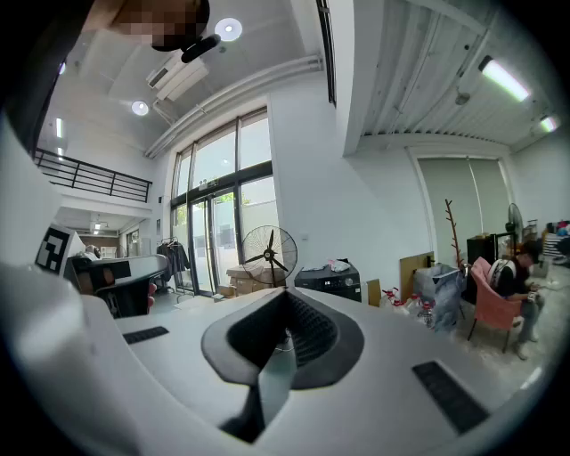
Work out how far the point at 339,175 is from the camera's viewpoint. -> 2.04 m
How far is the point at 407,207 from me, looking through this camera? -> 1.71 m
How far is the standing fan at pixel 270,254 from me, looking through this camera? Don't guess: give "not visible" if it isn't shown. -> 1.96 m
